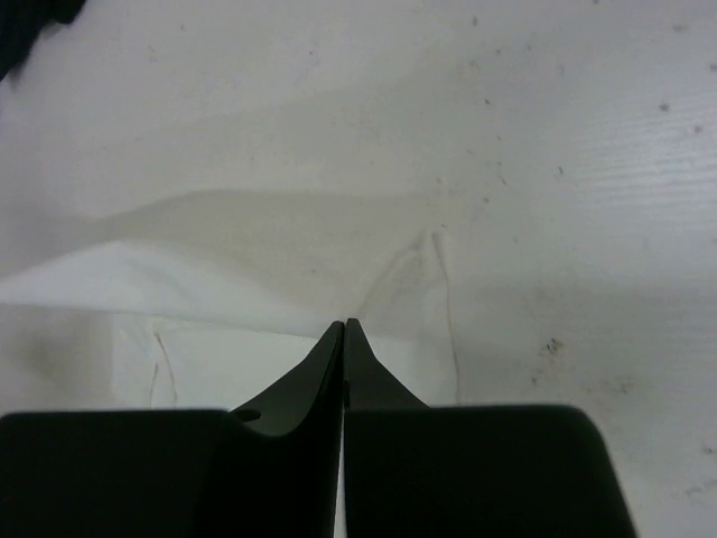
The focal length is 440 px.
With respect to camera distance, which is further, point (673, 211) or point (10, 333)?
point (10, 333)

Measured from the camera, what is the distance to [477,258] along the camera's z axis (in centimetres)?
21.8

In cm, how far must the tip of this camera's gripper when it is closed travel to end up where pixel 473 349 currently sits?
9.8

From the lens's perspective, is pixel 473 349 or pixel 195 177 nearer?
pixel 473 349

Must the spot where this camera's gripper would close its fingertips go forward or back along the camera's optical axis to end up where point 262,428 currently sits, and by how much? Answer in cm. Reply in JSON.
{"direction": "back", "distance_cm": 11.0}

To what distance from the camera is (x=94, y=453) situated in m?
0.03

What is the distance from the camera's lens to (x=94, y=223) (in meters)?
0.42

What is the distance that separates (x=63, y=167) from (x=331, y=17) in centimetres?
34.6

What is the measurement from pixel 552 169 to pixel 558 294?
56 mm

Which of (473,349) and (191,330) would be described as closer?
(473,349)

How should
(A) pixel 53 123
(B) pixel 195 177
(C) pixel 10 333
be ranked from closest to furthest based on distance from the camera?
(B) pixel 195 177 → (A) pixel 53 123 → (C) pixel 10 333

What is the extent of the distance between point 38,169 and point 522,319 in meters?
0.52

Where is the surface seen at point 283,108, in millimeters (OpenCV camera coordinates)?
(-49, -105, 281)

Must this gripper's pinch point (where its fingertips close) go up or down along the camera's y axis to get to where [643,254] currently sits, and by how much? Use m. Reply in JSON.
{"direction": "up", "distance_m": 0.027}

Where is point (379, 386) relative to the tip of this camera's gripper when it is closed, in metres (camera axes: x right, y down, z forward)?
(0.009, 0.004, -0.059)

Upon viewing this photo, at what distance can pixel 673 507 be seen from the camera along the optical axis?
17.9 cm

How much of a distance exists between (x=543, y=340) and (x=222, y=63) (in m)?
0.28

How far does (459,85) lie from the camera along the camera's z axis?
0.716 ft

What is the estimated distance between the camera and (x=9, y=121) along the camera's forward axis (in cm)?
51.0

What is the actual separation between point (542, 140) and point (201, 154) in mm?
240

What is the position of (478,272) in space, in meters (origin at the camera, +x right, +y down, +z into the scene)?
(0.059, 0.000, 0.219)

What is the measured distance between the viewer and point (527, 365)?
0.21 metres

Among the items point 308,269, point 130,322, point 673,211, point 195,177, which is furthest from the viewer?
point 130,322

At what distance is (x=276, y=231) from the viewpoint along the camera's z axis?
290mm

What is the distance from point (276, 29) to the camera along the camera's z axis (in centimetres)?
28.1

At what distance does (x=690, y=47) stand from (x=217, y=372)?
328 mm

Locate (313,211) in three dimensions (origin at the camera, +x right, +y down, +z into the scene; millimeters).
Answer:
(-29, -38, 273)
